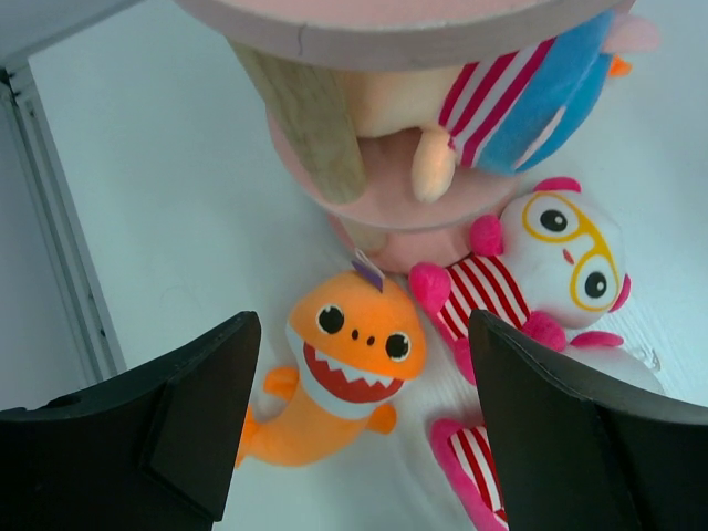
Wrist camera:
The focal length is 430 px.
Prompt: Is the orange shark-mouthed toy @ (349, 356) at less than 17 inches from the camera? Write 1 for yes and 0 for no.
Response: 1

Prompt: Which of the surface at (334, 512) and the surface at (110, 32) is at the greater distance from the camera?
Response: surface at (110, 32)

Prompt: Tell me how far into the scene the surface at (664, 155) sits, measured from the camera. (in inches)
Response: 16.8

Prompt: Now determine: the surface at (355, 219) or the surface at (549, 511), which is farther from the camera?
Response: surface at (355, 219)

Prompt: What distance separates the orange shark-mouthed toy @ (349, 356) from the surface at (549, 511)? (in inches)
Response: 10.1

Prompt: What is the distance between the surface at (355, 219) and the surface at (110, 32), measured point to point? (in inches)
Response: 19.4

